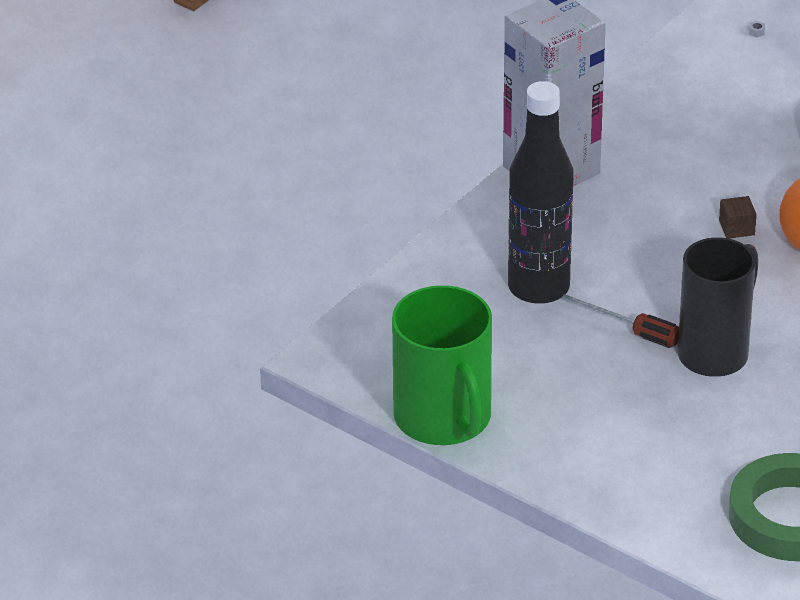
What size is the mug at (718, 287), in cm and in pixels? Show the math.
Physical size ≈ 12.9 cm
Edge pixels: (711, 376), (722, 238)
Size in the image = √((722 - 711)² + (376 - 238)²) = 138 px
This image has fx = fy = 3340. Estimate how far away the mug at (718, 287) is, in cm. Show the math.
Depth = focal length · physical size / size in the image = 3340 · 12.9 / 138 = 312.2 cm
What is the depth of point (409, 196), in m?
4.808
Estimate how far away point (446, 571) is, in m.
4.225
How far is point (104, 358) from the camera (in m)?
4.544
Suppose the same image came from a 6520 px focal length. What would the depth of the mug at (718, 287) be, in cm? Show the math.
Depth = focal length · physical size / size in the image = 6520 · 12.9 / 138 = 609.5 cm
